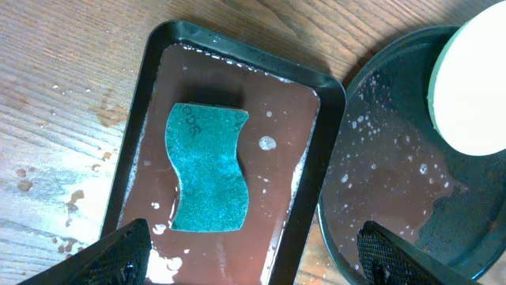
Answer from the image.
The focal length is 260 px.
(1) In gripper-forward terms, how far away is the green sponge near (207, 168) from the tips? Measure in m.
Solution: 0.126 metres
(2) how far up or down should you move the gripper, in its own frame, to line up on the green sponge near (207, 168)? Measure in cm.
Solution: Down: 5.0 centimetres
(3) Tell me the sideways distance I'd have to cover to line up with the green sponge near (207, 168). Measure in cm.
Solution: Left: 4.1 centimetres
